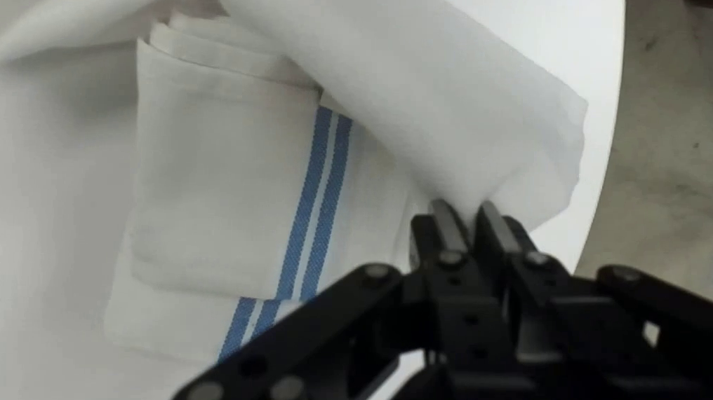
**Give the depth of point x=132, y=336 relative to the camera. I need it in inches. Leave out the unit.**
12.9

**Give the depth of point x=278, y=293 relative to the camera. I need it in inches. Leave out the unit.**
12.8

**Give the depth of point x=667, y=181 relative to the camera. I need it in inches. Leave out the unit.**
56.6

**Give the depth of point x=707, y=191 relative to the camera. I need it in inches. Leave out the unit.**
58.8

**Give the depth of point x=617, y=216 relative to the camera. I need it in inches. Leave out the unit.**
56.7

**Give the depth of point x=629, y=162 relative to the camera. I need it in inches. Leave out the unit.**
54.4

